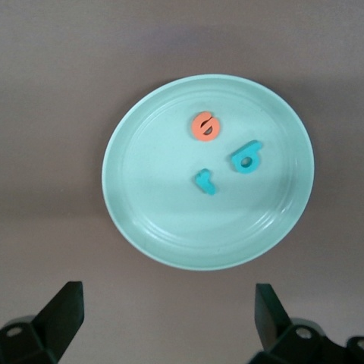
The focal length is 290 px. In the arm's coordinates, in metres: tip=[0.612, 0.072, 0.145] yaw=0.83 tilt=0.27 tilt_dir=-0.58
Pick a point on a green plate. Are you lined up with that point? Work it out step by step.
Green plate: pixel (136, 220)
Spot straight below the gripper: (172, 188)
Error right in the picture: about -0.039 m
Error up in the picture: about -0.030 m
Picture right, in the arm's axes = (cos(yaw), sin(yaw)) = (cos(0.83), sin(0.83)) = (0.675, 0.738)
Picture up, in the arm's axes = (-sin(yaw), cos(yaw)) = (-0.738, 0.675)
Move = error right * picture right + error up * picture up = -0.039 * (0.675, 0.738) + (-0.030) * (-0.738, 0.675) = (-0.004, -0.049) m
New position = tip + move = (0.612, 0.072) + (-0.004, -0.049) = (0.608, 0.023) m
Length of the move = sqrt((-0.004)^2 + (-0.049)^2) = 0.049 m
Lined up (within 0.02 m)? 0.049 >= 0.02, so no
